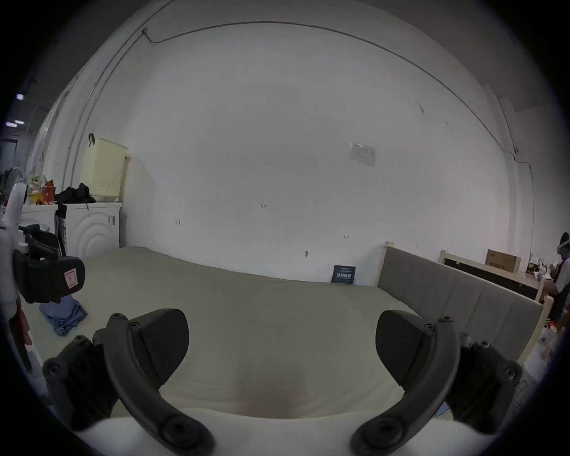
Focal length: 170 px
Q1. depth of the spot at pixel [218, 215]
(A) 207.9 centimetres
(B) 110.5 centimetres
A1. B

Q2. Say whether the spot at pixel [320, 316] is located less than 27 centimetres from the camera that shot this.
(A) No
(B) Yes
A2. A

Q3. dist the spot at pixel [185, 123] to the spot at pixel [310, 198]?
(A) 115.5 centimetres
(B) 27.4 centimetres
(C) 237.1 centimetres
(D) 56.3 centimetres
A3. A

